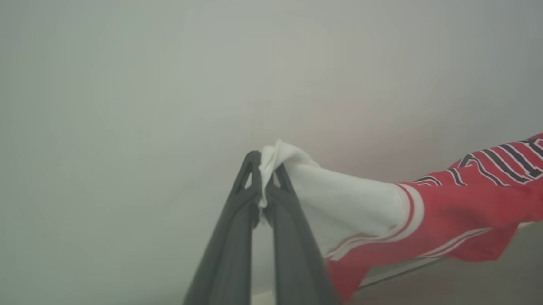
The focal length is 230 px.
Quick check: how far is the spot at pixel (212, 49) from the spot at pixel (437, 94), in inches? 14 in
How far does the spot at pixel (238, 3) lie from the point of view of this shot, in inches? 10 in
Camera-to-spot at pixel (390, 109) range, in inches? 14 in
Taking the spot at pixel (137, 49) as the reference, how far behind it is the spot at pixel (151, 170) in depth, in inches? 3 in
